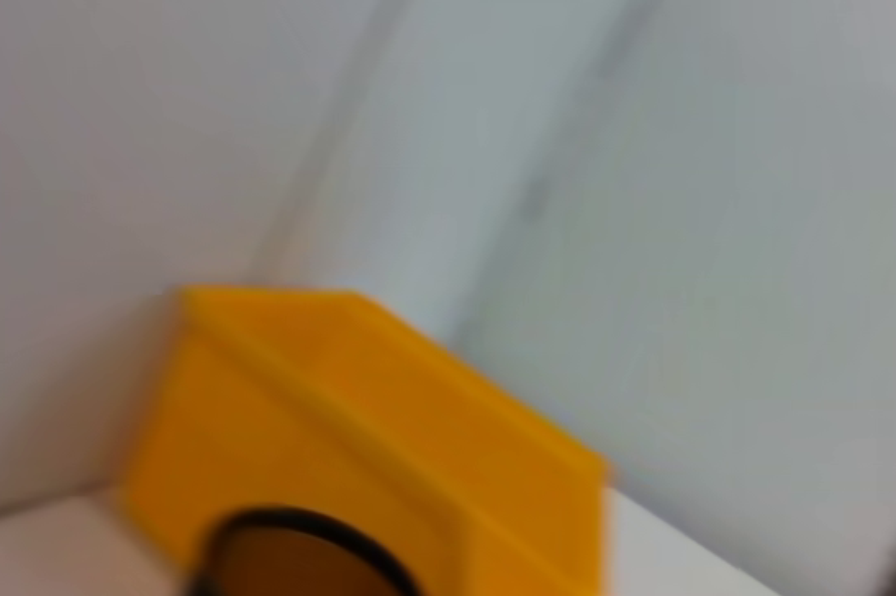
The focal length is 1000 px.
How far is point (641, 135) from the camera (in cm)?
85.0
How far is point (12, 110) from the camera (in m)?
0.348
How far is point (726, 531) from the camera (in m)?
0.827
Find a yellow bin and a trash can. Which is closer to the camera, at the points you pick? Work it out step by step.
Yellow bin: at (303, 398), depth ~ 43.1 cm
Trash can: at (292, 586), depth ~ 37.0 cm
Comparison: 37.0 < 43.1
Closer: trash can
